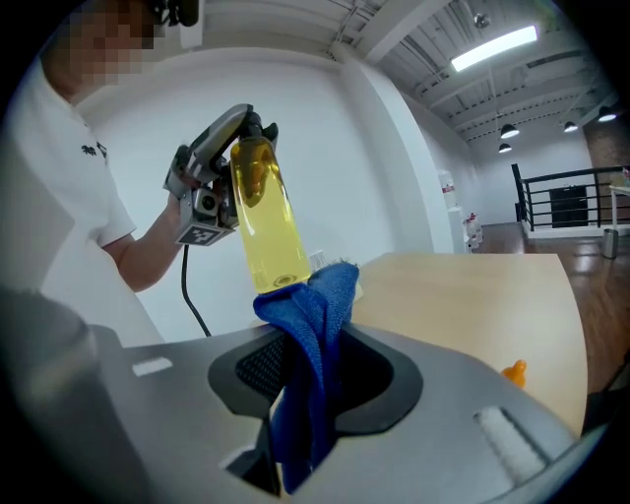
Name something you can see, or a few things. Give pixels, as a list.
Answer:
- bottle (266, 217)
- cloth (311, 340)

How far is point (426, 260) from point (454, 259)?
5.71 inches

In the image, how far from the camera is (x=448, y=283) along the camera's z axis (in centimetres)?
44.3

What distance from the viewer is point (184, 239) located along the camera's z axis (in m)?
0.150

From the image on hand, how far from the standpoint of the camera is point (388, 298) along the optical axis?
1.701ft

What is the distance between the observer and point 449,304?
352 millimetres

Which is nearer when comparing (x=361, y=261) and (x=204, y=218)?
(x=204, y=218)

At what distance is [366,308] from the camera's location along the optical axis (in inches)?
20.06

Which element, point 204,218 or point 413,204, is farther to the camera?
point 413,204

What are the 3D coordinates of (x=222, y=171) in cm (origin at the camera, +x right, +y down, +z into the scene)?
(-12.3, -10.0, 16.1)

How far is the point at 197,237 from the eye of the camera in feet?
0.526

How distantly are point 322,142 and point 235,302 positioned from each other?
1116mm

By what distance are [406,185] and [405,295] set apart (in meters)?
0.903

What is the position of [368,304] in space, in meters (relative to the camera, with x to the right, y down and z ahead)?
(0.194, 0.212, 0.529)

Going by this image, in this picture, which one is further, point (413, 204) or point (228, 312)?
point (413, 204)

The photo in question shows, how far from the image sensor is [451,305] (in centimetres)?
34.5

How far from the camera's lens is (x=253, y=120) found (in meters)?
0.119

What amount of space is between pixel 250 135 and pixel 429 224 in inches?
48.65
